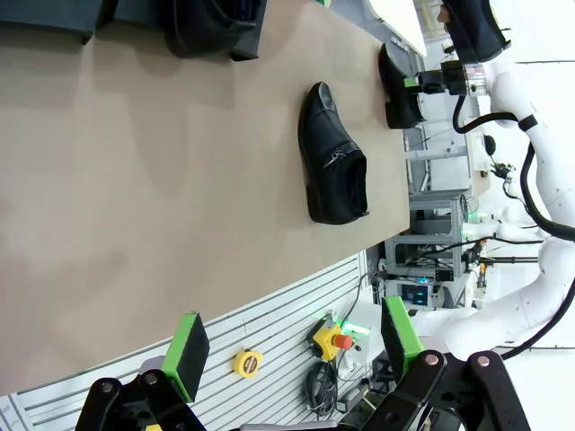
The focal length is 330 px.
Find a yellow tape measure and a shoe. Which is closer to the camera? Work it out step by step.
Yellow tape measure: pixel (248, 361), depth: about 64.1 cm
Shoe: pixel (334, 161), depth: about 54.8 cm
Comparison: 54.8 < 64.1
Closer to the camera: shoe
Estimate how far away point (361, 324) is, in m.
0.898
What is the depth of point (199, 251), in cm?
42.5
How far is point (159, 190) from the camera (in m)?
0.380
